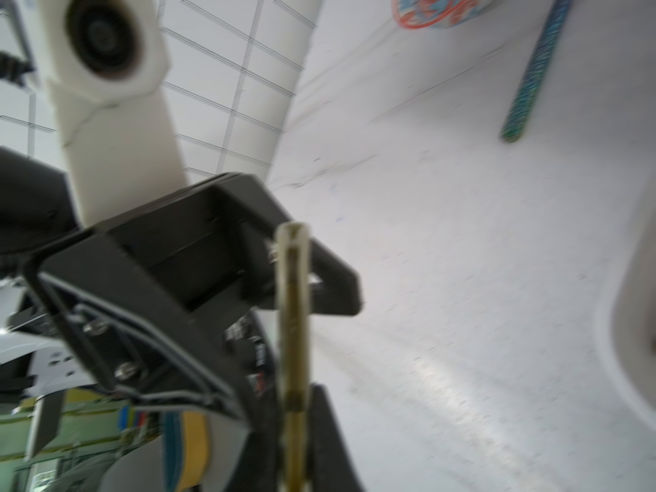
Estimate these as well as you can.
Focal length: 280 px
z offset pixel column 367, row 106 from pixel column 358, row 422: 7 centimetres
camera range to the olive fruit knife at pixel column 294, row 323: 8 centimetres
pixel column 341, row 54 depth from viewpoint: 48 centimetres
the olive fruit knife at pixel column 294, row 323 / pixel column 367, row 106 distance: 39 centimetres
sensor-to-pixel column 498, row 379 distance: 24 centimetres
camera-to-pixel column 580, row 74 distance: 23 centimetres
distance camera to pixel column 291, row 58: 60 centimetres
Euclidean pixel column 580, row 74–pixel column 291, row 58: 53 centimetres
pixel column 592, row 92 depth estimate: 22 centimetres
